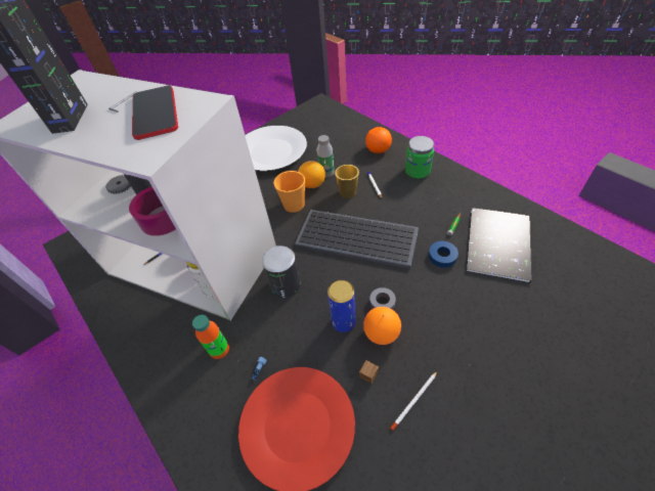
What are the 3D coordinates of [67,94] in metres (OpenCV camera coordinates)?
(-0.435, -0.252, 0.644)

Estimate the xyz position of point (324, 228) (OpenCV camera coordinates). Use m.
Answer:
(-0.007, -0.045, 1.025)

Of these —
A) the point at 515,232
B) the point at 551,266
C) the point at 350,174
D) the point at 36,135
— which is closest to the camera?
the point at 36,135

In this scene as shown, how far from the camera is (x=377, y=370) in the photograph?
0.77 m

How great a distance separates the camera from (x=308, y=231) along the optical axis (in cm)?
102.5

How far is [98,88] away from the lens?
2.433ft

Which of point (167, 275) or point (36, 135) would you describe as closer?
point (36, 135)

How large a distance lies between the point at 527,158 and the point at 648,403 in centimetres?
187.3

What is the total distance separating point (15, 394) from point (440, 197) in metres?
1.85

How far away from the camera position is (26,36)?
565 millimetres

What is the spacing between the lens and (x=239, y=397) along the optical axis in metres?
0.78

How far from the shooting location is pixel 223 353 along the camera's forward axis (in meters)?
0.83

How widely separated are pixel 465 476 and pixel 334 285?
1.315 ft

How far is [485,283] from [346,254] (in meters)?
0.34

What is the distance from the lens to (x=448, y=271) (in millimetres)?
929

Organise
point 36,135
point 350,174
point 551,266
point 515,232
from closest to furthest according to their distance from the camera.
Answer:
point 36,135 → point 551,266 → point 515,232 → point 350,174

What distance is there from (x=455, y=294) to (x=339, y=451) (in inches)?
16.76

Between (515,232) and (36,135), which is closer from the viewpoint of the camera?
(36,135)

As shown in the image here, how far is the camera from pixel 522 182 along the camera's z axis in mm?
2163

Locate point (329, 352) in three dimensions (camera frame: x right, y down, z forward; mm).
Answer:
(3, 228, 822)

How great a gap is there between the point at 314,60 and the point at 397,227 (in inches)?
66.49

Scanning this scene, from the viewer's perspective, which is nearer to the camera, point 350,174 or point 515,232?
point 515,232

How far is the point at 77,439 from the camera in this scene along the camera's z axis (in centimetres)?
146.8
